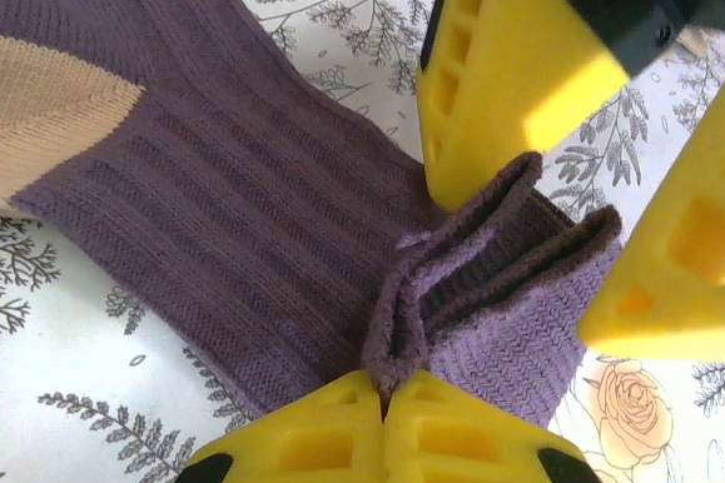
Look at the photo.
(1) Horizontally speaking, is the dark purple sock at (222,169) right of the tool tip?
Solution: no
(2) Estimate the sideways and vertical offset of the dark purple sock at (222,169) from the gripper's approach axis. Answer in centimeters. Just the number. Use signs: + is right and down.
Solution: (-4.1, -2.9)
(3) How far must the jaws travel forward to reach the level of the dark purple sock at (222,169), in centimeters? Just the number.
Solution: 4.7
